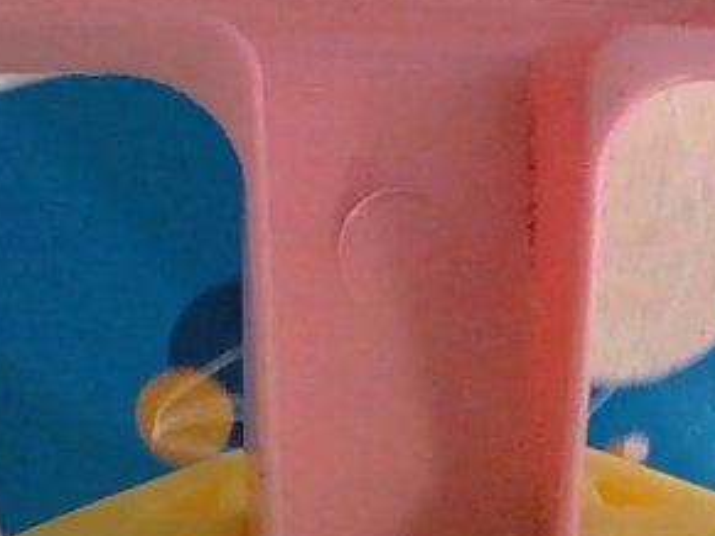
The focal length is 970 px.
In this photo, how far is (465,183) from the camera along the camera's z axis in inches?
2.85

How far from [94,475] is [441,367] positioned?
2.002ft

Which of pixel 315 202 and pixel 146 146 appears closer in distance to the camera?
pixel 315 202

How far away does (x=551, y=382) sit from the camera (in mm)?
75

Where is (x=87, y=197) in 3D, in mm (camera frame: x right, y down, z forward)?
(-169, -45, 610)

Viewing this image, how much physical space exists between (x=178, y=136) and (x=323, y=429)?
54.7cm

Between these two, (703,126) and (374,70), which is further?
(703,126)

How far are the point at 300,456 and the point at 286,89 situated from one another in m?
0.03

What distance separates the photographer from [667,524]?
7.8 cm

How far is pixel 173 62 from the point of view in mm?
64

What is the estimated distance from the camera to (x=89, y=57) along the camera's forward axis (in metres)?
0.06

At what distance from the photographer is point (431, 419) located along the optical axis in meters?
0.08

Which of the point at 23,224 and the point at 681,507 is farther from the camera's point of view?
the point at 23,224

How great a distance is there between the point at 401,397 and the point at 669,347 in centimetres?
59.2

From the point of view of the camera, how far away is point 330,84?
0.07 m

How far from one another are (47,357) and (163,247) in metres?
0.10

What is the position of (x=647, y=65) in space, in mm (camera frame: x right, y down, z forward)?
(21, -14, 67)

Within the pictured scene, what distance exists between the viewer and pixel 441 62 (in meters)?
0.07

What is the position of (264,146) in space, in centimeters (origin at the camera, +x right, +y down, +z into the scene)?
(-0.7, -0.9, 6.8)

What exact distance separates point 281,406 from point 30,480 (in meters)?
0.62

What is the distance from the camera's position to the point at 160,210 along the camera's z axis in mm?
613
